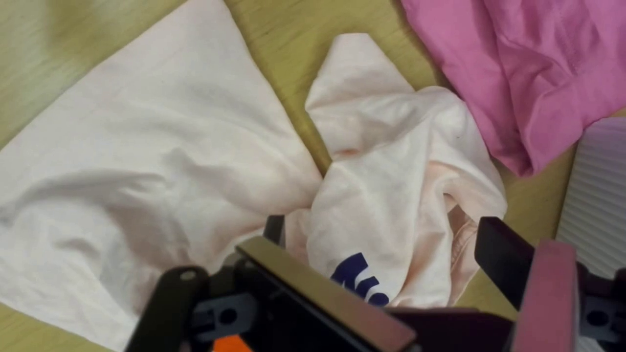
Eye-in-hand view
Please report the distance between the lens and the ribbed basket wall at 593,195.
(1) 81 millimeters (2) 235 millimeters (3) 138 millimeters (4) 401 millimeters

(2)

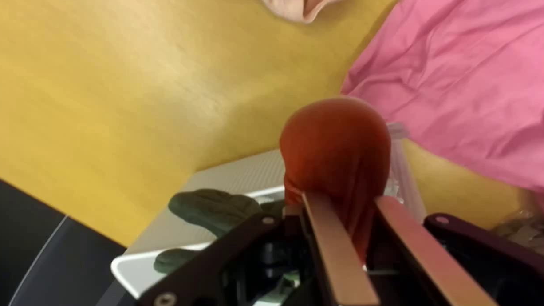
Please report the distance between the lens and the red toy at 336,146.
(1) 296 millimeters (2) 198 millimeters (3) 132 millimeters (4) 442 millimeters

(3)

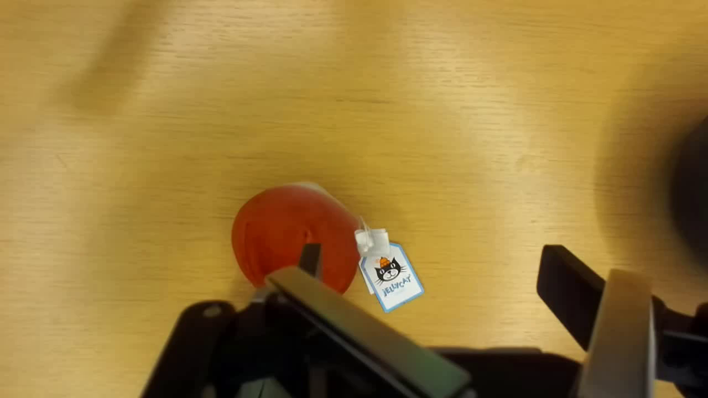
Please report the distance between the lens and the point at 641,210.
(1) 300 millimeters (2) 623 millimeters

(1)

